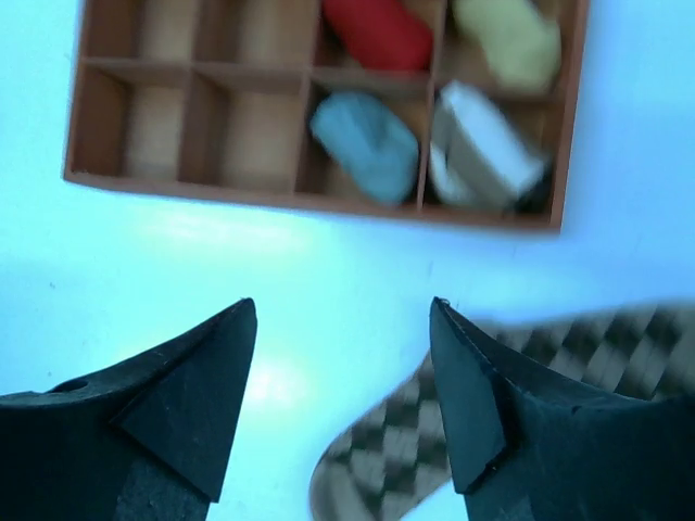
[request] what depth is the point at (286, 367) at
[reply] Somewhere near 33.3 cm.
[request] Checking: how far is the point at (672, 265) from the point at (570, 262)?
[reply] About 6.9 cm apart.
[request] Give the depth of the point at (570, 262) relative to the camera.
[reply] Its depth is about 30.6 cm.
